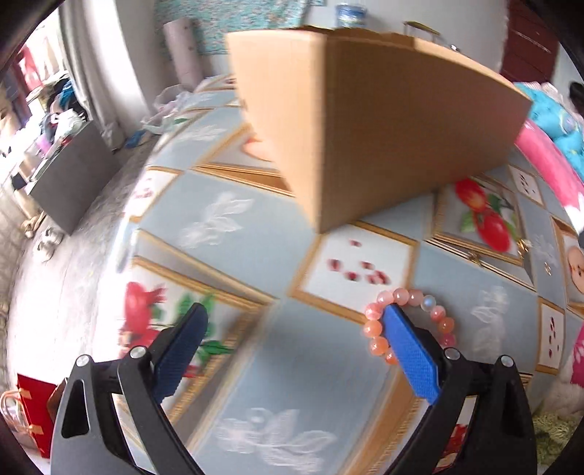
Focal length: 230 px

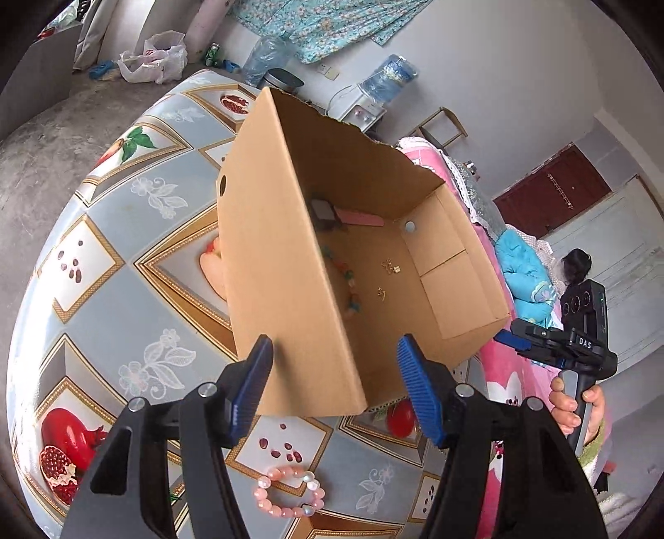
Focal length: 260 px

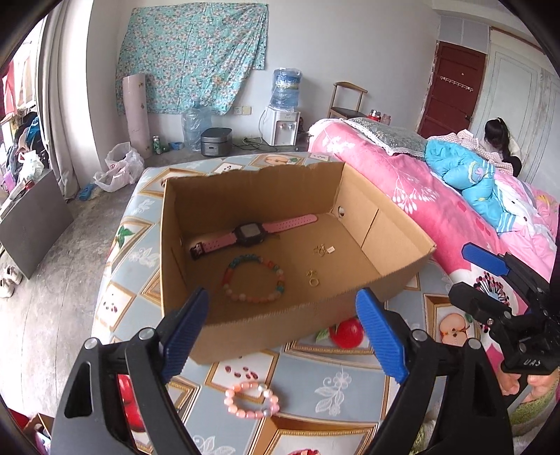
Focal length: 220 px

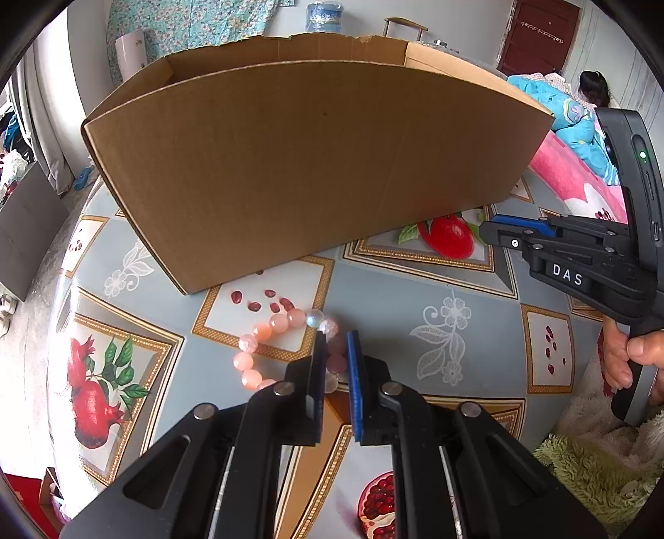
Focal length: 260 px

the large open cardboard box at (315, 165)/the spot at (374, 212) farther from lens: the spot at (374, 212)
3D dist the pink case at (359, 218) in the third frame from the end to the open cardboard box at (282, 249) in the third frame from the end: 24cm
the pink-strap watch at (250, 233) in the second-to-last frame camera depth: 34cm
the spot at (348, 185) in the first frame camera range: 11cm
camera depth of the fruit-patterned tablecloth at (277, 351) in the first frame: 11cm
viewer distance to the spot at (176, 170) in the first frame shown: 19cm
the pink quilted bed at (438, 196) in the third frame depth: 51cm
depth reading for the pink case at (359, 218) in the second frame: 34cm
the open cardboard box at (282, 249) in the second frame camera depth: 12cm
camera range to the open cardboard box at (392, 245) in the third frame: 30cm
